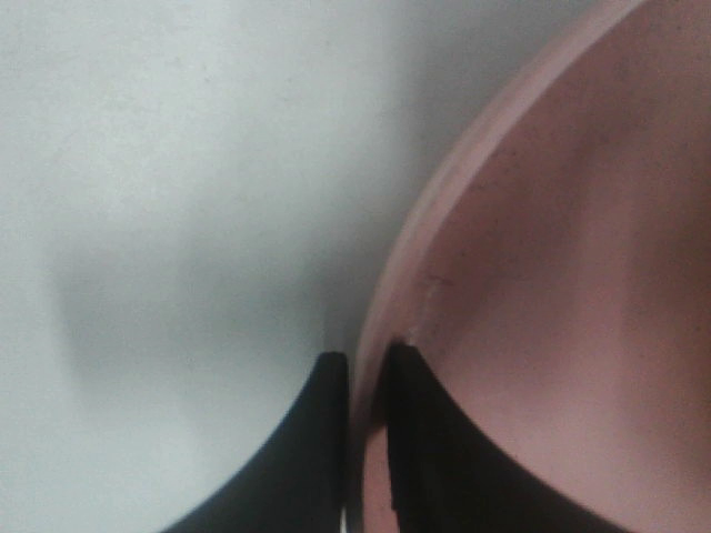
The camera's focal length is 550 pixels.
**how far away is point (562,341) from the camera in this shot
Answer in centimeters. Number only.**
12.2

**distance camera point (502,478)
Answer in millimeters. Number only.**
73

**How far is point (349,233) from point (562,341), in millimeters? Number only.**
54

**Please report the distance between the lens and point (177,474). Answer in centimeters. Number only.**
12.1

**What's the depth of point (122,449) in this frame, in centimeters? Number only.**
11.8

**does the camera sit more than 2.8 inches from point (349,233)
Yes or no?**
Yes

